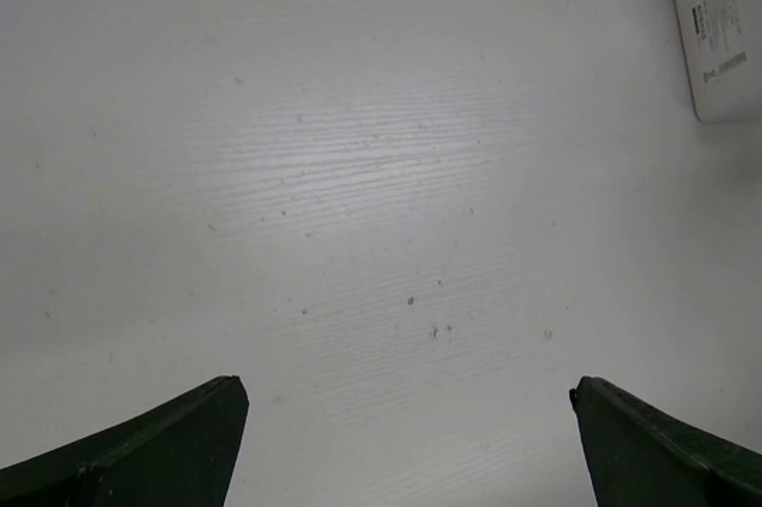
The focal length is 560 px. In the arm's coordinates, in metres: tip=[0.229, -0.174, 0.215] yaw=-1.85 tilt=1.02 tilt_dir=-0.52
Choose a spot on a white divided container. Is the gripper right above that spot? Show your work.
White divided container: pixel (737, 23)
Where the gripper would land: (304, 383)
Offset right in the image ≈ 0.314 m
Offset up in the image ≈ 0.270 m
Image right, in the arm's axes = (cos(yaw), sin(yaw)) = (cos(-1.85), sin(-1.85)) = (-0.276, -0.961)
Image up, in the arm's axes = (-sin(yaw), cos(yaw)) = (0.961, -0.276)
Move = offset right × image right + offset up × image up = 0.314 × (-0.276, -0.961) + 0.270 × (0.961, -0.276) = (0.173, -0.376) m
Goal = tip + move = (0.229, -0.174) + (0.173, -0.376) = (0.402, -0.550) m
Distance to move = √(0.173² + (-0.376)²) = 0.414 m
Lined up (within 0.02 m)? 0.414 ≥ 0.02, so no
